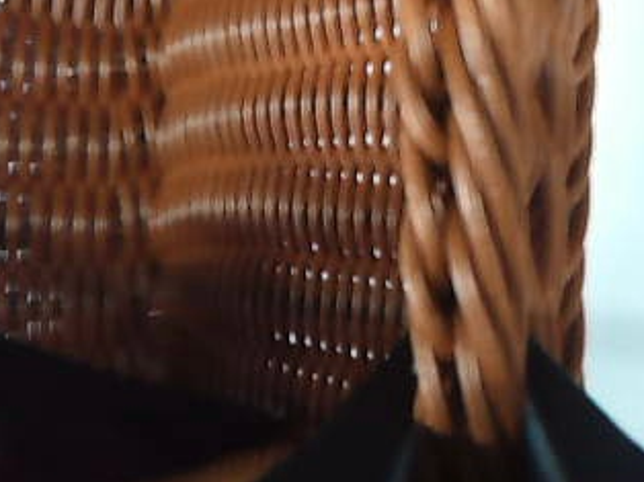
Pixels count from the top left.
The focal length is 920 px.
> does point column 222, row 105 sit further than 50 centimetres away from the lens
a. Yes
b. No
b.
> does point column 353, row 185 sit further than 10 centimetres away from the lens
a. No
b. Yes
b.
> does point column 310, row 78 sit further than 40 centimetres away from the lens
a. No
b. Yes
a.
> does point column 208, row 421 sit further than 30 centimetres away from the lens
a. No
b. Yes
a.
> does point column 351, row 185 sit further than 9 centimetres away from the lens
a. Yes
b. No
a.
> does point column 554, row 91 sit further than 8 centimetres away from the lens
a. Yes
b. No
a.
